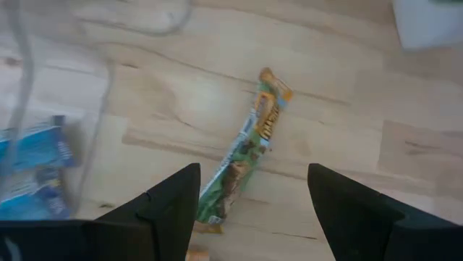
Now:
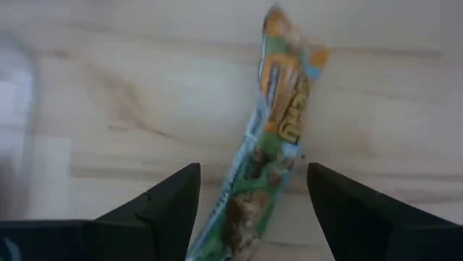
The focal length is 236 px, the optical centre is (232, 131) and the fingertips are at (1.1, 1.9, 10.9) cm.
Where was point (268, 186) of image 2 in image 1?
[250, 160]
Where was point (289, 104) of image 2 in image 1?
[267, 118]
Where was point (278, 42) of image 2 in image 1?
[266, 85]
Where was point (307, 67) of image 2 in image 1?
[278, 99]
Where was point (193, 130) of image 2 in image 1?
[207, 124]
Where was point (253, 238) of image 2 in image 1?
[238, 189]
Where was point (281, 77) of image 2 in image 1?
[265, 105]
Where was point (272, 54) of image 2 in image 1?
[262, 91]
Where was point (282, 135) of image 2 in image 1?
[261, 134]
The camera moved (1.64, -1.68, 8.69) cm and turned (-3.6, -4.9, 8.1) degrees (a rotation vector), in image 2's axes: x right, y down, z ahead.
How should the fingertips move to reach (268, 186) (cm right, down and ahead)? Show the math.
Same point in image 1: (250, 160)
Lens distortion: small
Without the rotation = (250, 160) rotated by (3.6, 4.9, -8.1) degrees = (273, 141)
Disparity in y = 141 - 186 = -45 px
Pixels from centre = 141 - 131 = 10 px
Depth = (focal length * move down - pixels from centre * move ahead) / disparity = (236 * (-1.68) - 10 * 8.69) / (-45) = (-396.48 - 86.9) / (-45) = -483.38 / (-45) = 10.7 cm
Right of the camera = (x - centre x) * depth / focal length = (268 - 232) * 10.7 / 236 = 1.6 cm
Down from the camera = (y - centre y) * depth / focal length = (186 - 131) * 10.7 / 236 = 2.5 cm
Offset = (right, down, depth) - fingertips = (1.6, 2.5, 10.7) - (1.1, 1.9, 10.9) = (0.5, 0.6, -0.2) cm
Between the fingers? yes
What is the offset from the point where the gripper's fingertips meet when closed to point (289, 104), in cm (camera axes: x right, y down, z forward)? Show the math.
Same point in image 1: (267, 118)
Lens distortion: small
Without the rotation = (267, 118) rotated by (3.6, 4.9, -8.1) degrees = (285, 96)
Disparity in y = 96 - 104 = -8 px, too small to triangulate
Depth: about 10.9 cm
Right of the camera = (x - centre x) * depth / focal length = (289 - 232) * 10.9 / 236 = 2.6 cm
Down from the camera = (y - centre y) * depth / focal length = (104 - 131) * 10.9 / 236 = -1.2 cm
Offset = (right, down, depth) - fingertips = (2.6, -1.2, 10.9) - (1.1, 1.9, 10.9) = (1.5, -3.1, 0.0) cm
Between the fingers? no
